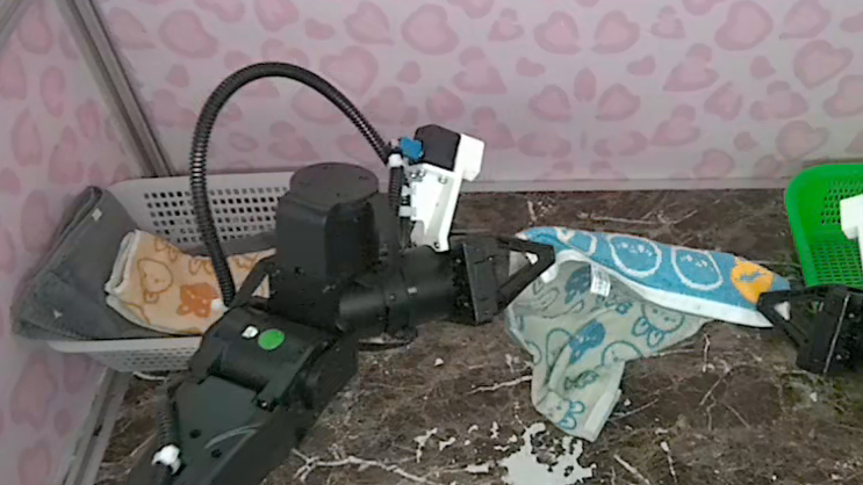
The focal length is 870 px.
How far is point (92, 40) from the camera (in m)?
1.044
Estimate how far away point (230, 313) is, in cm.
54.7
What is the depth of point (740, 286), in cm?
75.0
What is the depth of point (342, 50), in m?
1.095
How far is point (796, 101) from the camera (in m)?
1.164
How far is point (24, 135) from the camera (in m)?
0.948
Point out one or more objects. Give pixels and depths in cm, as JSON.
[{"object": "grey towel", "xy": [65, 292], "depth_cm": 94.8}]
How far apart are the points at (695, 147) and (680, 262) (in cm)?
53.4
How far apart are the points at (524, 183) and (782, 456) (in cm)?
52.6
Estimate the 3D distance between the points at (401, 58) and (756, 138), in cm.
49.7
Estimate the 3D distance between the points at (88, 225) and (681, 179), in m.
0.772
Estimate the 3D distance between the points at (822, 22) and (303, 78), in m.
0.718
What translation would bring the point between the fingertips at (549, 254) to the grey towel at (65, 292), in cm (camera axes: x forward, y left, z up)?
24.5, 52.6, -4.0
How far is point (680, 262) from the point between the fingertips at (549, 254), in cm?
11.3
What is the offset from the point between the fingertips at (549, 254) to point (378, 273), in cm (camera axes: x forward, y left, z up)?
-9.6, 12.1, -1.4
